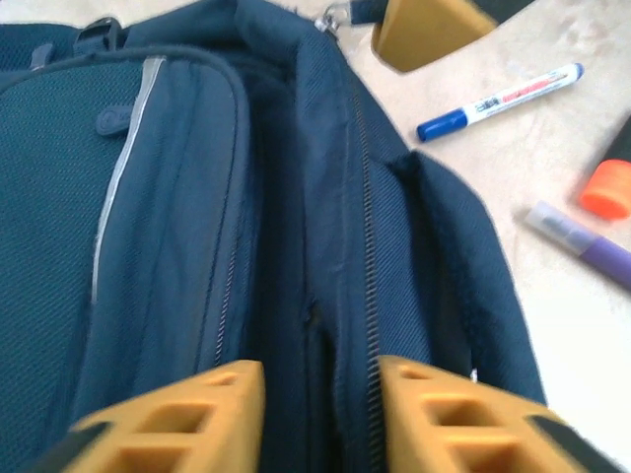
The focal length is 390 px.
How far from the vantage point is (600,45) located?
30.8 cm

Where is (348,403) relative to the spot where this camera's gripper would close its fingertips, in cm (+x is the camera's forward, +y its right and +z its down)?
(-1.3, 0.6, 0.0)

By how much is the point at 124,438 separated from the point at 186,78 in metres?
0.12

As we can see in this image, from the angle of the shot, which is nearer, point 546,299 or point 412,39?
point 412,39

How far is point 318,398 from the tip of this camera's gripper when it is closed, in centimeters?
0.4

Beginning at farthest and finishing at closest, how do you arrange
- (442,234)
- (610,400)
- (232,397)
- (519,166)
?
(519,166)
(610,400)
(442,234)
(232,397)

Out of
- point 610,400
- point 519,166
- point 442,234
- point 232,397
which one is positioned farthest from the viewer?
point 519,166

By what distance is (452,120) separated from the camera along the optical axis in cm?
26.3

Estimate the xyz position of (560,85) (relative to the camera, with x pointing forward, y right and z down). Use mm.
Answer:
(280, 182, -111)

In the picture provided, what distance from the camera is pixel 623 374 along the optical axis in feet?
0.59

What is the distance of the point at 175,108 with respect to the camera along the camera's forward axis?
0.14 meters

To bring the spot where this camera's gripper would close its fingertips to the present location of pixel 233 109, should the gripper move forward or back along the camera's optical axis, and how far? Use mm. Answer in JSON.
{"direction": "forward", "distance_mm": 30}

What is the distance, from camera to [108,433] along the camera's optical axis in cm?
6.2

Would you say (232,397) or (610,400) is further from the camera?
(610,400)

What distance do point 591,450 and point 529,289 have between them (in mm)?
169

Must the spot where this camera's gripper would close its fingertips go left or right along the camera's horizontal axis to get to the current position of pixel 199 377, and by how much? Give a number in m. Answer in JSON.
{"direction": "left", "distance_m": 0.025}

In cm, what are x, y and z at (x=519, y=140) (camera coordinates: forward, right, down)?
(26.4, 14.3, -6.6)

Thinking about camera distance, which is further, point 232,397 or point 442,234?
point 442,234

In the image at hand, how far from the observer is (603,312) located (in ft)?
0.64

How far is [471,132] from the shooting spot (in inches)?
10.64

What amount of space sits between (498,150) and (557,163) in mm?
38

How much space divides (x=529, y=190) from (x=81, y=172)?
24.5cm

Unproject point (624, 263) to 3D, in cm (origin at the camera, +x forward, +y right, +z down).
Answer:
(19.9, 16.2, 1.4)

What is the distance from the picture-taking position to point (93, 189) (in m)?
0.14

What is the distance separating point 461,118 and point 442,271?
183 mm

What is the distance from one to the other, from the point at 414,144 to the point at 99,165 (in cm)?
19.8

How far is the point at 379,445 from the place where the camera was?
3.04 inches
